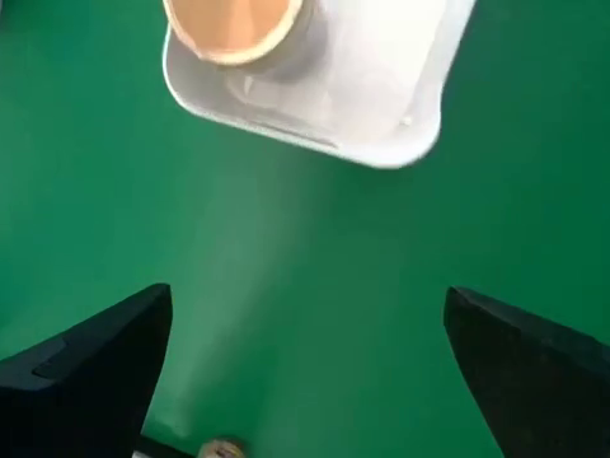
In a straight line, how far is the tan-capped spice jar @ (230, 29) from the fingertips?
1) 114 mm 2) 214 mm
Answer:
1
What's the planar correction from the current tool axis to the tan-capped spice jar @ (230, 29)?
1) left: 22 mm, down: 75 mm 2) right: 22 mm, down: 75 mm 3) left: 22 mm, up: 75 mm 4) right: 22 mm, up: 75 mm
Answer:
3
